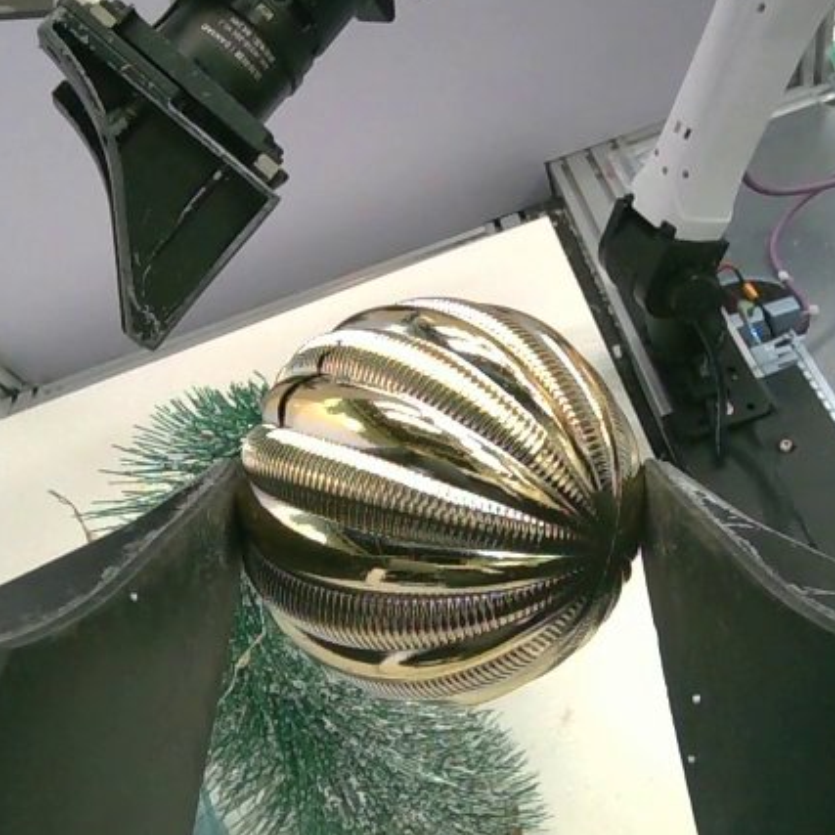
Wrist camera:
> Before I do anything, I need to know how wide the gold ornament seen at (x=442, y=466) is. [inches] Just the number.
2.7
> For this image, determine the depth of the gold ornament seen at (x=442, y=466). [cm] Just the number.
12.2
